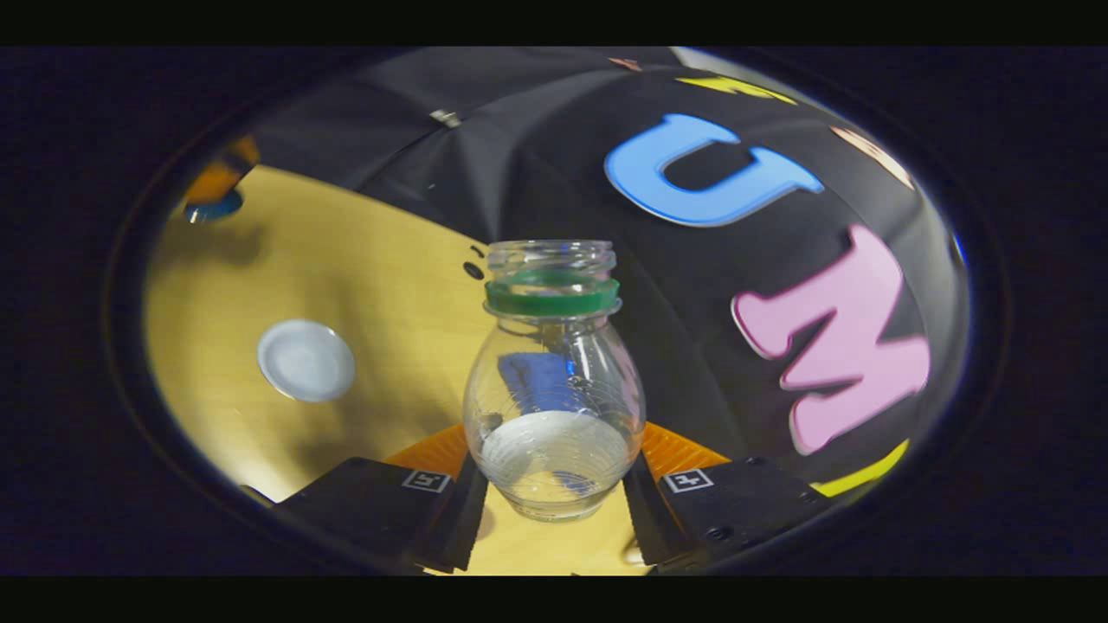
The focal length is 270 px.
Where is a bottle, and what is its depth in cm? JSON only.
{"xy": [556, 409], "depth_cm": 8.1}
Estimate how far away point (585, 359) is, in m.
0.083
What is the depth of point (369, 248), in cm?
28.3
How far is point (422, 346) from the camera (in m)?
0.275
